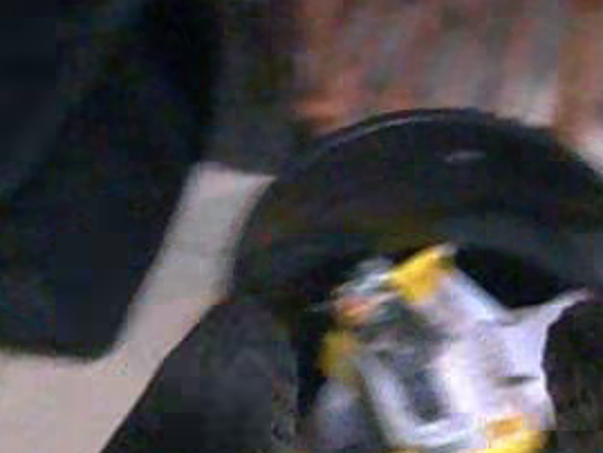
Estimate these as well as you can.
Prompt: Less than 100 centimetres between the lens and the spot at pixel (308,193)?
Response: Yes

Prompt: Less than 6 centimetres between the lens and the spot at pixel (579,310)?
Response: No

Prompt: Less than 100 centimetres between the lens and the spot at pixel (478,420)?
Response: Yes

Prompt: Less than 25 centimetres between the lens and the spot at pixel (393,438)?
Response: No

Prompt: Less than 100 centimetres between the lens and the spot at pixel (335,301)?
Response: Yes

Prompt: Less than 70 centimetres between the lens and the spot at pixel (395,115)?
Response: Yes

